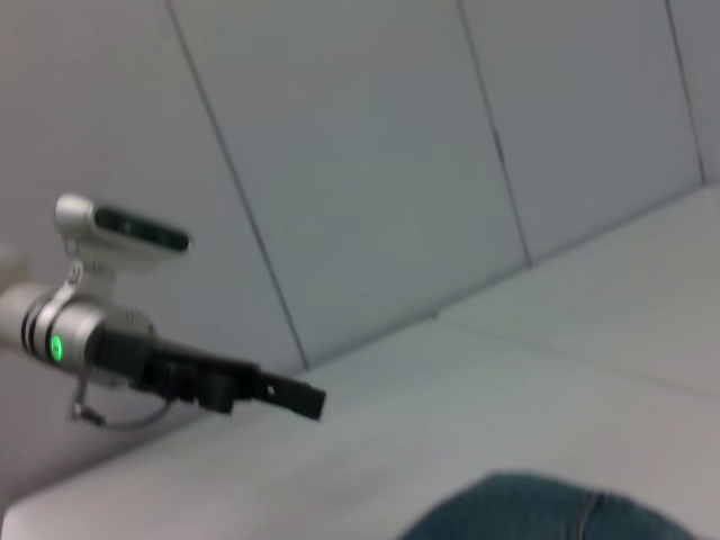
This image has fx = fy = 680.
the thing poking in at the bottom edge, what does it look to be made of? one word denim
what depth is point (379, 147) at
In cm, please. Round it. about 93 centimetres
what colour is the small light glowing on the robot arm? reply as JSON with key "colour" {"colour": "green"}
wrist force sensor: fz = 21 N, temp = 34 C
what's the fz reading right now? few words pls fz is 21 N
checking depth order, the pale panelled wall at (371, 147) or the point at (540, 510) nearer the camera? the point at (540, 510)
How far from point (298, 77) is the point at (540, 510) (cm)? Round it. about 60 centimetres
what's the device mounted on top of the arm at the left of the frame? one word camera
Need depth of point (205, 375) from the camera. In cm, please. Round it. about 49 centimetres
